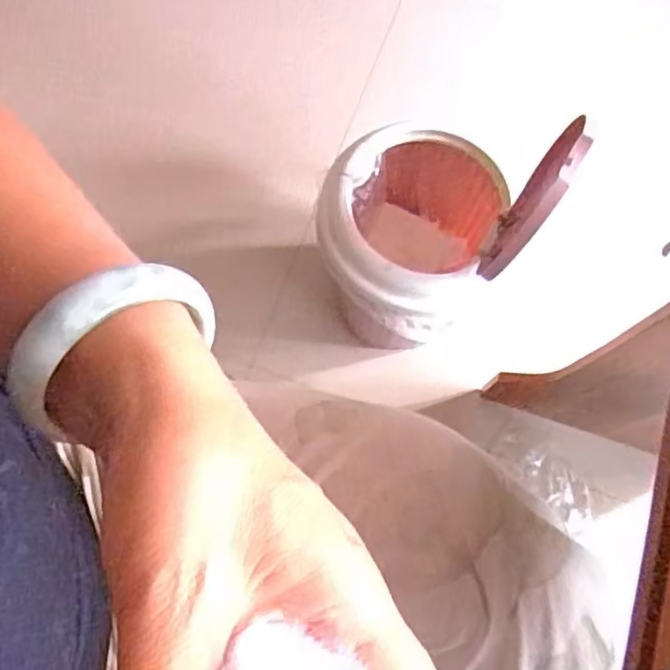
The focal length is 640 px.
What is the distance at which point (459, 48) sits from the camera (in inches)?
59.22

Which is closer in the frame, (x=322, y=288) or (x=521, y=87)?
(x=322, y=288)

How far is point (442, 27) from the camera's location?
1.470 meters

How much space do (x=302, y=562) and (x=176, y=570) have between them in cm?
3.1

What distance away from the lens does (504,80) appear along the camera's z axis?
1.540 meters

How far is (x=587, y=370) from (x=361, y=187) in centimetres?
33.6

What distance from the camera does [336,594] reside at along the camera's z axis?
0.162m

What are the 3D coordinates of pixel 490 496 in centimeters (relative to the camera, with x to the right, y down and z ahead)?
(8.5, 8.8, 35.2)

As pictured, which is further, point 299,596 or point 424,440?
point 424,440

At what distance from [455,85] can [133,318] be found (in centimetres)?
151.6

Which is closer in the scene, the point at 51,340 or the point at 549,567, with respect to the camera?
the point at 51,340

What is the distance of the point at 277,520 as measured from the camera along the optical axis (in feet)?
0.539

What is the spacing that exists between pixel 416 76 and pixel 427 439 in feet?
4.493

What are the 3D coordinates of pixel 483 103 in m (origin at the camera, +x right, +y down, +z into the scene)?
(0.364, -0.569, 1.578)

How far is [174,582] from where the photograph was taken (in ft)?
0.490

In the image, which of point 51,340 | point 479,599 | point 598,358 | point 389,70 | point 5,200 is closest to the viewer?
point 51,340

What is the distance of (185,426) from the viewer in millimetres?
168

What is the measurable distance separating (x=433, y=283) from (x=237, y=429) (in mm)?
535

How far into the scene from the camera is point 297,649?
0.158 meters

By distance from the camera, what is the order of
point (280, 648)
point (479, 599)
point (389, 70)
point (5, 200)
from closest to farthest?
point (280, 648), point (5, 200), point (479, 599), point (389, 70)

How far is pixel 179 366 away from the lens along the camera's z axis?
181 mm

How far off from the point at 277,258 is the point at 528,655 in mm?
763

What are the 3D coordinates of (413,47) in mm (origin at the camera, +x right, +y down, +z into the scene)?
(182, -664, 1487)
